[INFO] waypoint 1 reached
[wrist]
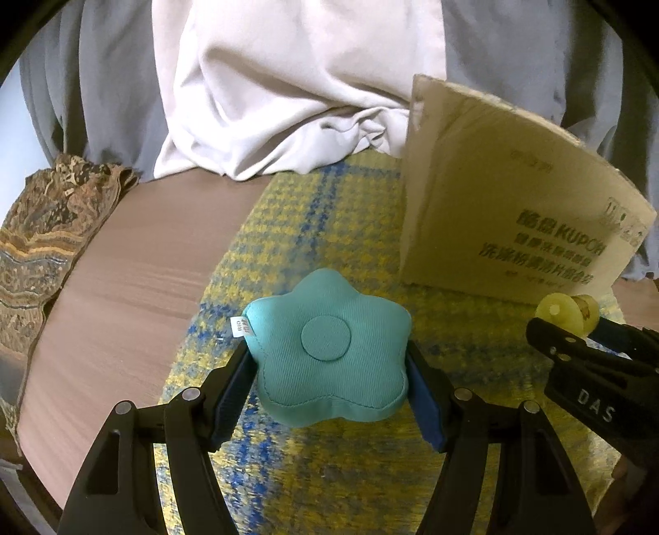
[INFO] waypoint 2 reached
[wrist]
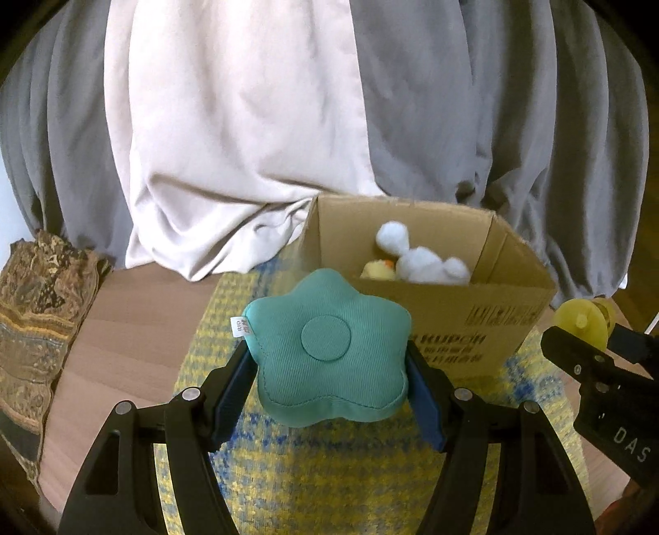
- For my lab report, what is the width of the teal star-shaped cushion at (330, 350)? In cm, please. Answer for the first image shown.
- Best guess: 6.6 cm.
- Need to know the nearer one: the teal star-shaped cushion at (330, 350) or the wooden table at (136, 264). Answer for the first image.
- The nearer one is the teal star-shaped cushion.
